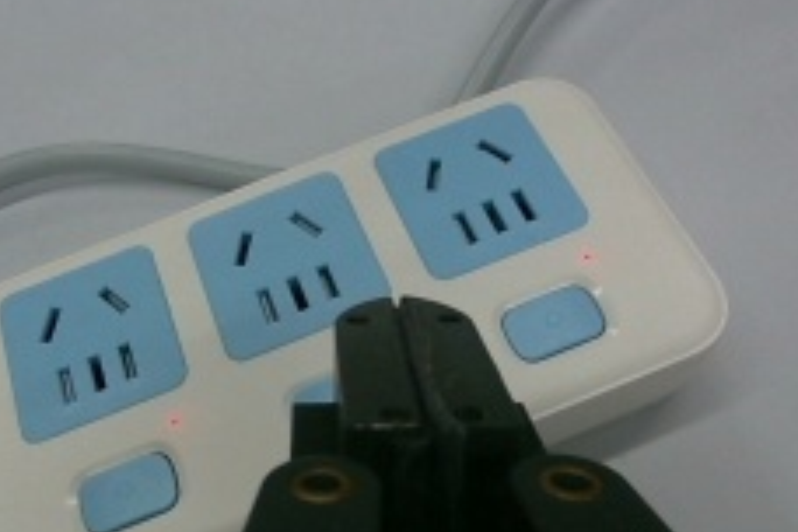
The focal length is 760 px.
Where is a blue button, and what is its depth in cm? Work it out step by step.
Position in the image: (554, 320)
Edges: (509, 342), (596, 305)
Apparent size = √((596 - 509)² + (342 - 305)²) = 95 px
Actual size ≈ 1.8 cm
Depth = focal length · actual size / apparent size = 760 · 1.8 / 95 = 14.4 cm
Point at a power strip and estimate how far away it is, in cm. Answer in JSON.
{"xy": [75, 400], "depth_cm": 14.6}
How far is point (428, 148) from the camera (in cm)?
16.1
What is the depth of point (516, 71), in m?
0.206
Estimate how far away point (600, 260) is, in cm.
14.6
